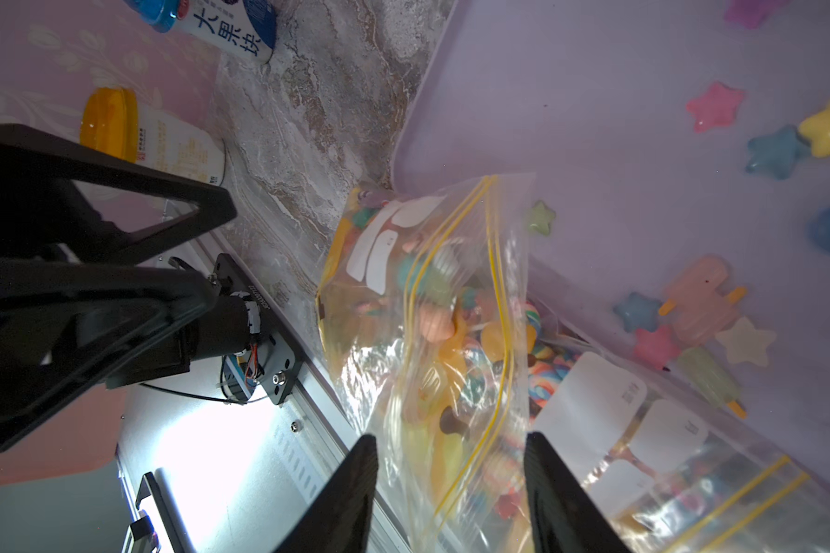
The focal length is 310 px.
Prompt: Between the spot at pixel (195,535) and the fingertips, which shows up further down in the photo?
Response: The spot at pixel (195,535).

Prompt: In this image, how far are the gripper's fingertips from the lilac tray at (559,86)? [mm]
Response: 201 millimetres.

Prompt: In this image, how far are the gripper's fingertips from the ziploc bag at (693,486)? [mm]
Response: 105 millimetres.

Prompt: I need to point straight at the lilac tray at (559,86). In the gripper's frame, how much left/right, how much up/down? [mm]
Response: Right 69 millimetres, up 98 millimetres.

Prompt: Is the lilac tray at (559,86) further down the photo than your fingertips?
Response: No.

